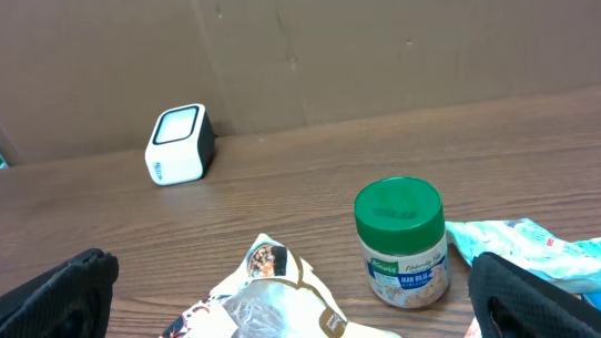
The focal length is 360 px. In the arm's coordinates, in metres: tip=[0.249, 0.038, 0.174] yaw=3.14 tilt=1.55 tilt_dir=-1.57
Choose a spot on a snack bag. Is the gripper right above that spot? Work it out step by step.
Snack bag: pixel (272, 303)
Spot straight below the gripper: below the image
Error right in the image ≈ -0.061 m
Error up in the image ≈ 0.126 m
Image right, in the arm's axes = (cos(yaw), sin(yaw)) = (cos(3.14), sin(3.14)) = (-1.000, 0.002)
Image up, in the arm's axes = (-sin(yaw), cos(yaw)) = (-0.002, -1.000)
Move = error right · image right + error up · image up = -0.061 · (-1.000, 0.002) + 0.126 · (-0.002, -1.000) = (0.061, -0.126) m
Target = tip + move = (0.249, 0.038) + (0.061, -0.126) = (0.310, -0.088) m
Length of the move = √(0.061² + (-0.126)²) = 0.140 m
Lined up (within 0.02 m)? 0.140 ≥ 0.02, so no
